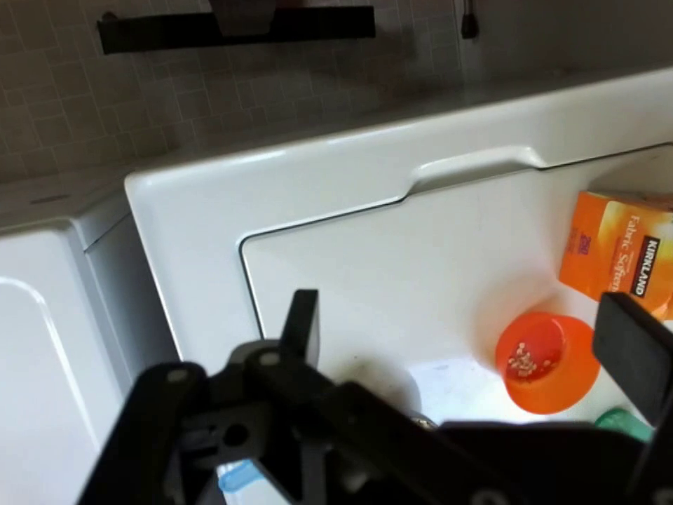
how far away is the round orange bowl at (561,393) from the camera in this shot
57.0 centimetres from the camera.
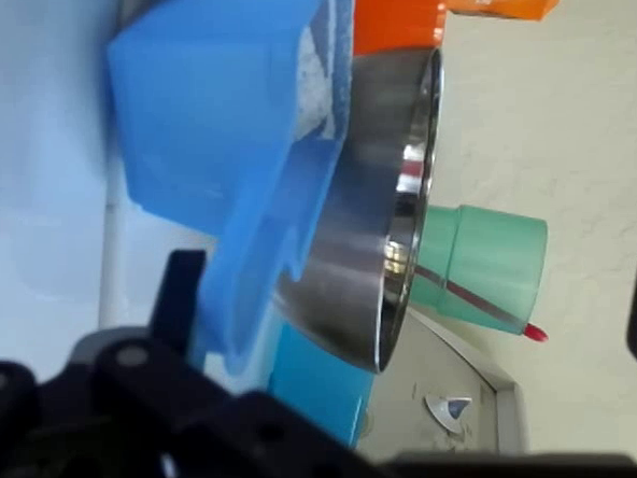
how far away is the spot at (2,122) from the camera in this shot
13.9 centimetres from the camera.
